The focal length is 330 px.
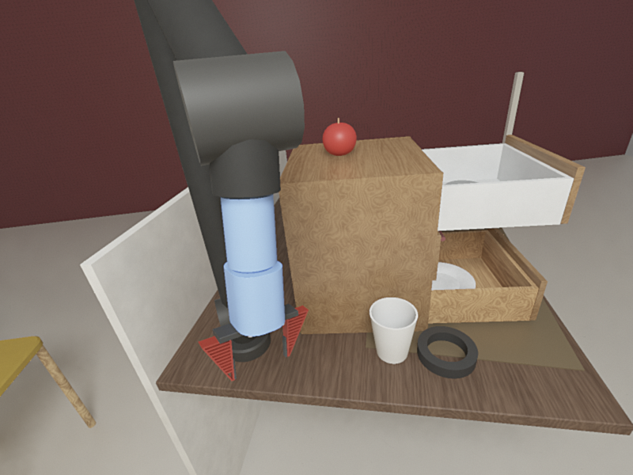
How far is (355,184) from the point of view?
1.860 feet

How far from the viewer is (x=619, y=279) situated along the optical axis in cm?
176.1

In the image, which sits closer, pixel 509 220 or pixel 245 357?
pixel 509 220

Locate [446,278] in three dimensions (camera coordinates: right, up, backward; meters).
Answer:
(0.342, -0.107, -0.855)

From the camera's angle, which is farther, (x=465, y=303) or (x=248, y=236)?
(x=465, y=303)

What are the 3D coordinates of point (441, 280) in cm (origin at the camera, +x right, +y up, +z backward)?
(32.5, -11.3, -84.9)

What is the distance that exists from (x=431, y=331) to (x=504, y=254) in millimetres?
284

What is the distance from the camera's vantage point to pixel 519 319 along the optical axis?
28.03 inches

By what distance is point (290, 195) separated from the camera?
583mm

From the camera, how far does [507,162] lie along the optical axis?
0.759 metres

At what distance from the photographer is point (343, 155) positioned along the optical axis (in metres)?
0.693

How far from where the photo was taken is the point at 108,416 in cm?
130.9

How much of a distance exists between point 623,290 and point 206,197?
213.5 centimetres

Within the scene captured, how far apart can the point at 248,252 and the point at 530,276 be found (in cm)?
66.6

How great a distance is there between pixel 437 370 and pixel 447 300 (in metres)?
0.150

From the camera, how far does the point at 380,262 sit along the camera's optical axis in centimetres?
64.2

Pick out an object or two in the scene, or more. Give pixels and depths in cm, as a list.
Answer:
- cup [393, 317]: 68.4 cm

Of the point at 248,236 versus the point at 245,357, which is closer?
the point at 248,236
